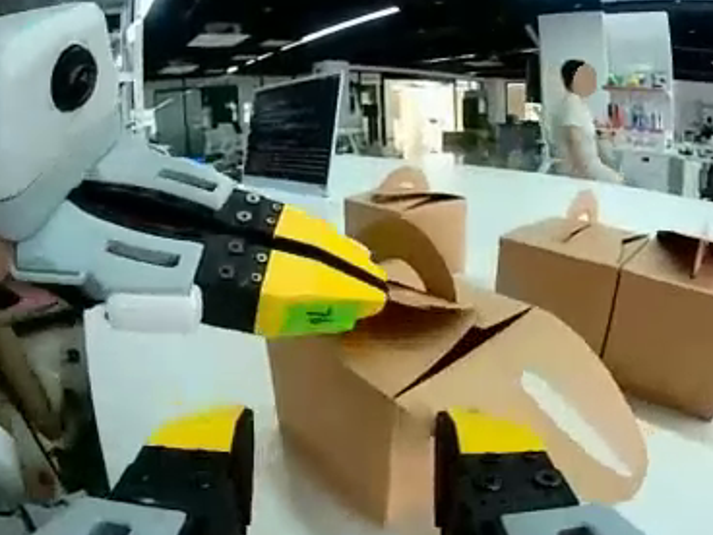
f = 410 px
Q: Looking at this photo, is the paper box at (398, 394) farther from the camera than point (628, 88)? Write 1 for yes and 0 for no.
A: 0
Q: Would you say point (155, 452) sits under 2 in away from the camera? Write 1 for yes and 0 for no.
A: 0
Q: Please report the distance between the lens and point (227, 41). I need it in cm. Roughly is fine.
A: 469 cm.
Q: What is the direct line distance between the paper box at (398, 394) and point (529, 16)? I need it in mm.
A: 5809 mm.
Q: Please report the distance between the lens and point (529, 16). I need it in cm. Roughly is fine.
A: 430 cm.
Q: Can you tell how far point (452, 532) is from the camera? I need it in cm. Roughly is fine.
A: 7 cm.
